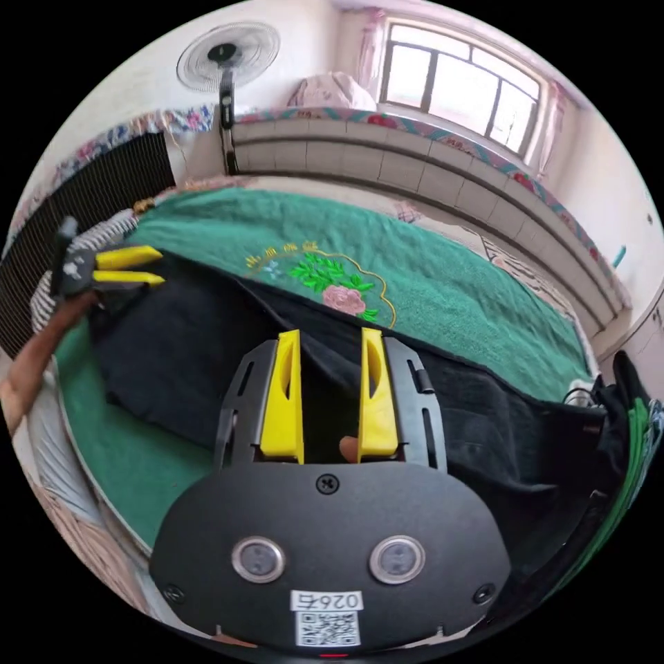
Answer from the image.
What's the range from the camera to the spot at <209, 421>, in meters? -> 0.181 meters.
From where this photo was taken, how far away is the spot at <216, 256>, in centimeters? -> 33.0 centimeters.
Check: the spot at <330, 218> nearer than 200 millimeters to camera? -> No.
